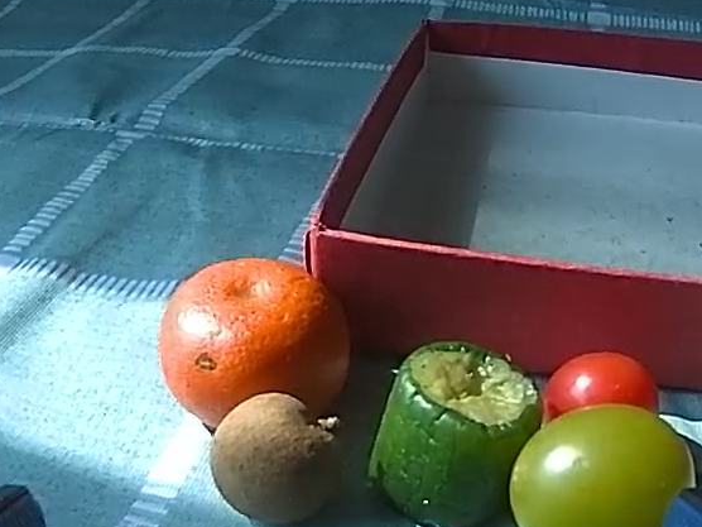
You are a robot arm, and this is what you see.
If the picture were rotated 90 degrees to the right, would the red cherry tomato at [594, 378] sit above or below the brown ball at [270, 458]? Return JSON. -> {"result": "below"}
To approach the red cherry tomato at [594, 378] from the side away from the brown ball, do I come in from the left or right, in the camera view? Return JSON. -> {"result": "right"}
Printing this photo line by line beginning at the top, would the brown ball start printing later than the red cherry tomato at [594, 378]? Return JSON. -> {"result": "yes"}
